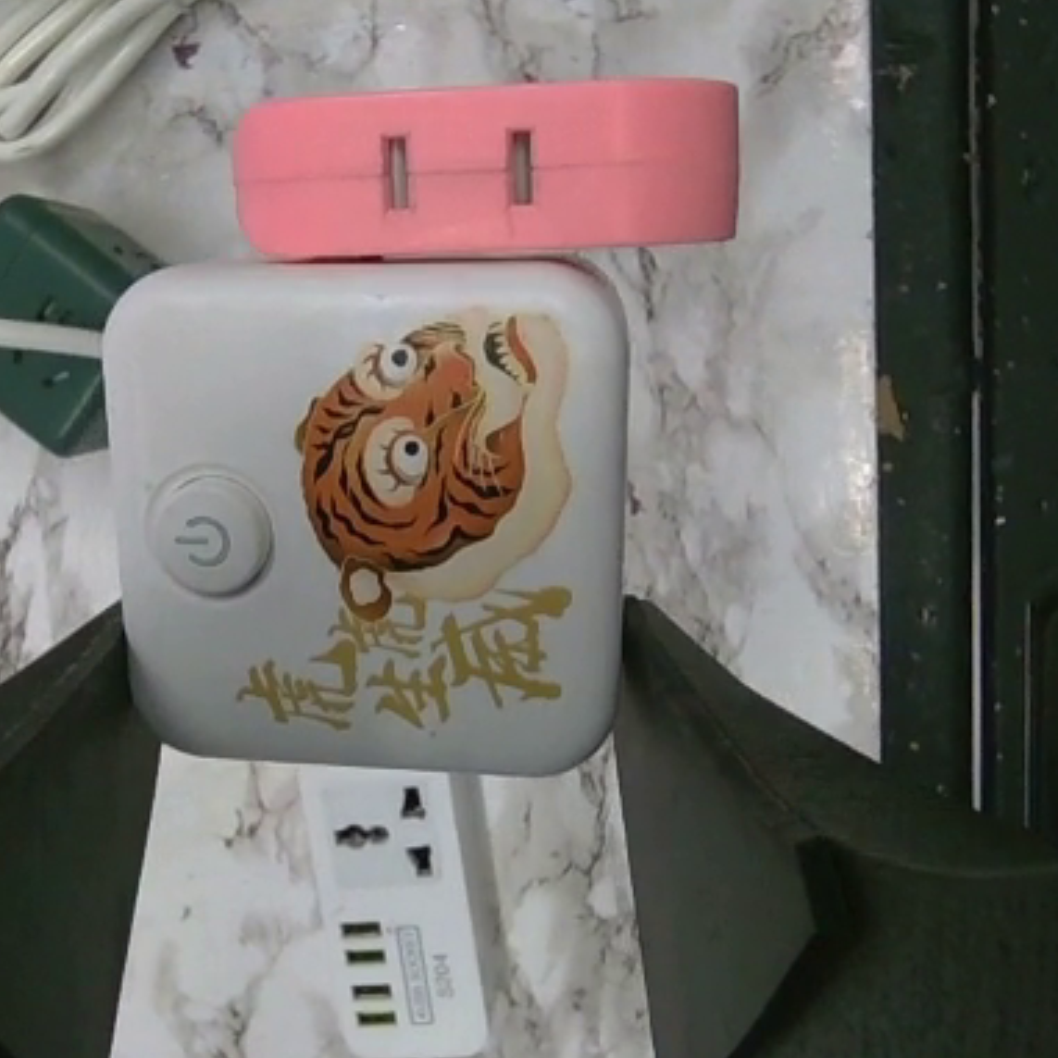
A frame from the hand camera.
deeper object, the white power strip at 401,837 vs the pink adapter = the white power strip
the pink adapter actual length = 5 centimeters
